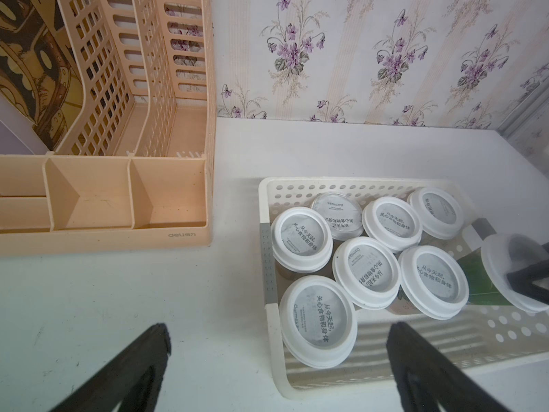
How far to the left or right of where the gripper is pointing is the eighth cup near [501, 256], in cm?
Answer: 21.6 cm right.
How far should you strafe to line up with the basket near [310, 182], in cm?
Answer: 4.0 cm right.
